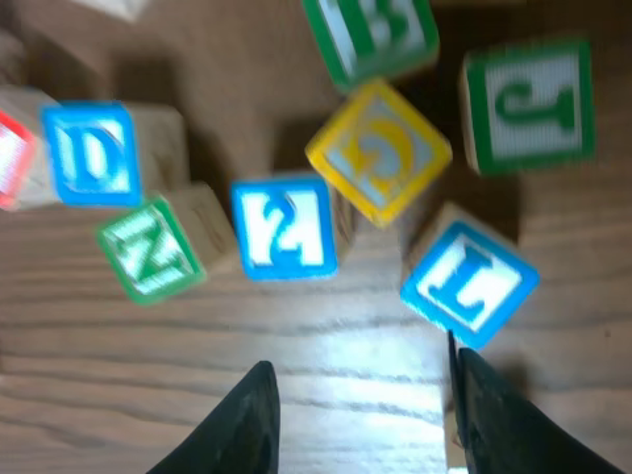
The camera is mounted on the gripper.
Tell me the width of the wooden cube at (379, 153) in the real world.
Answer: 3.2 centimetres.
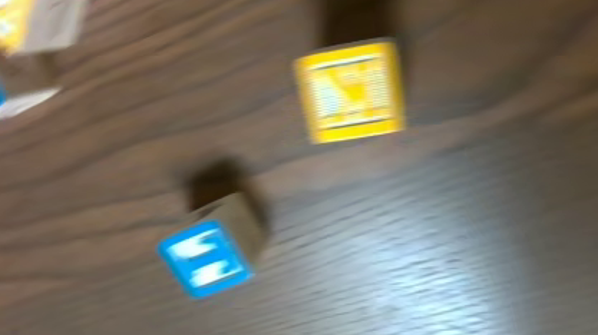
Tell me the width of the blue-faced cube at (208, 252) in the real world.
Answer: 4.2 centimetres.
